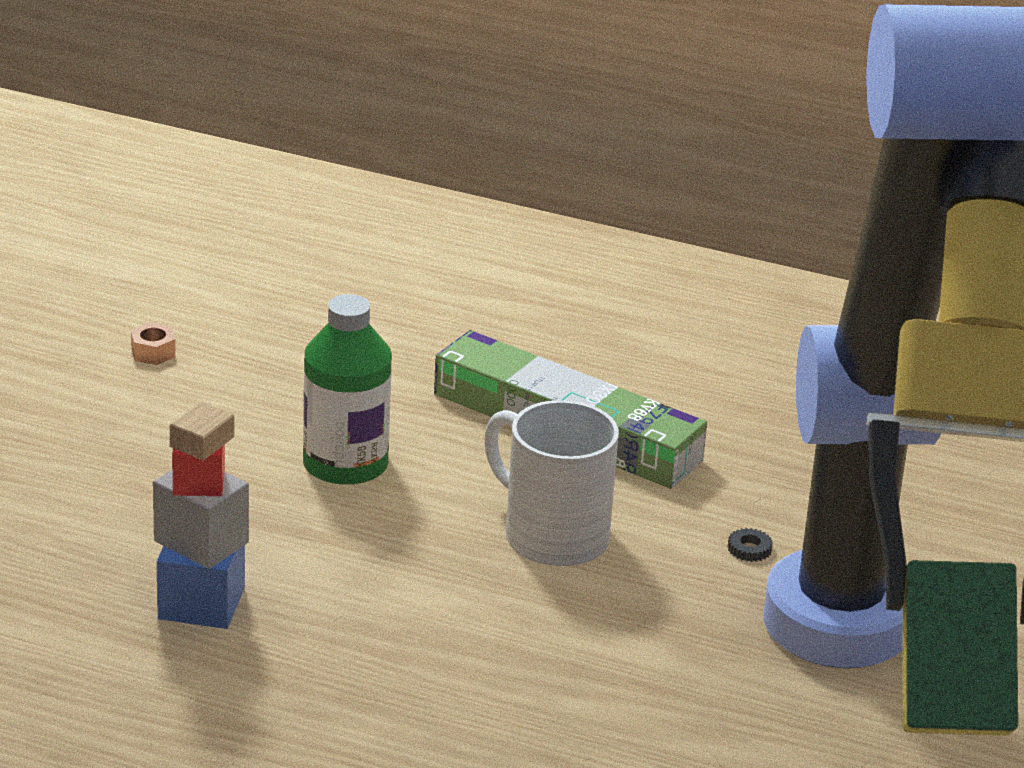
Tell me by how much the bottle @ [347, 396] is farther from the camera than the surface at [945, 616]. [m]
Estimated 0.4 metres.
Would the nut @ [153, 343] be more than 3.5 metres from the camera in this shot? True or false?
false
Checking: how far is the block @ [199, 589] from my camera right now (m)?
Close to 1.9 metres.
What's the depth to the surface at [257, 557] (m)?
2.0 metres or so.
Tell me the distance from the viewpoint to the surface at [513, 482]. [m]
Around 2.0 metres.
